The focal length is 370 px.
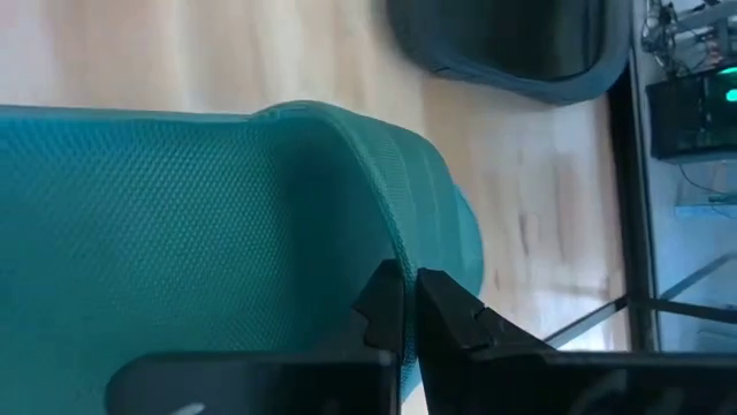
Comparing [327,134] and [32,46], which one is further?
[32,46]

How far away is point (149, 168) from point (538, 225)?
27.0 cm

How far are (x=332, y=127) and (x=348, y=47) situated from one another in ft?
0.393

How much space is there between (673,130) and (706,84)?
0.265 meters

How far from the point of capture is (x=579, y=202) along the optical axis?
321mm

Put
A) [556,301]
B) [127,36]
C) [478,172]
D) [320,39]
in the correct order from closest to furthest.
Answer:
[127,36] < [320,39] < [478,172] < [556,301]

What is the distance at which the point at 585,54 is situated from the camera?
0.874 ft

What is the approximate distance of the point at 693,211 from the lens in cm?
238.7

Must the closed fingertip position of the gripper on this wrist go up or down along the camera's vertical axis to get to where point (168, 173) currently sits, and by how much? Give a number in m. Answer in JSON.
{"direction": "up", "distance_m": 0.028}

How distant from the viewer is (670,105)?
210.4 cm

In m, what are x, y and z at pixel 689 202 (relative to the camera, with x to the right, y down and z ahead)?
(2.084, -0.042, 2.399)

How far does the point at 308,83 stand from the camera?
190 millimetres

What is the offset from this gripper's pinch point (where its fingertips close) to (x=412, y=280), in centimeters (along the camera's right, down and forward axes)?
(0.0, -0.1, -1.9)

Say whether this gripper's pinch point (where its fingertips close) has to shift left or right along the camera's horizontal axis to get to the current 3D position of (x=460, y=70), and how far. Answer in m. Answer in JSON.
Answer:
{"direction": "right", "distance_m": 0.044}

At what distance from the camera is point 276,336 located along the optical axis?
119mm

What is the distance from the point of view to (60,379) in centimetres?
10.1

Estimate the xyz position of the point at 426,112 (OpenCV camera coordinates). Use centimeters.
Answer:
(3.6, -6.0, 23.1)

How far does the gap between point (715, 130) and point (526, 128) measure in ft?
8.011

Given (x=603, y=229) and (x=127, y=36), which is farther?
(x=603, y=229)

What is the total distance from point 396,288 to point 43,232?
90 millimetres

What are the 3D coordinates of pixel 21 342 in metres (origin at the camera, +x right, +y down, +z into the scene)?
(-0.092, 0.036, 0.098)

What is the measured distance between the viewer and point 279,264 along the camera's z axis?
0.391ft

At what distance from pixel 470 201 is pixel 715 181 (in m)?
3.090

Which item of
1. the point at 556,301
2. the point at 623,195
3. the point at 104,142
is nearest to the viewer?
the point at 104,142

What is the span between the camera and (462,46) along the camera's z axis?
0.690 feet

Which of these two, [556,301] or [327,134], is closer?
[327,134]

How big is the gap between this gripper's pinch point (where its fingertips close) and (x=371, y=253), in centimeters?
1.2
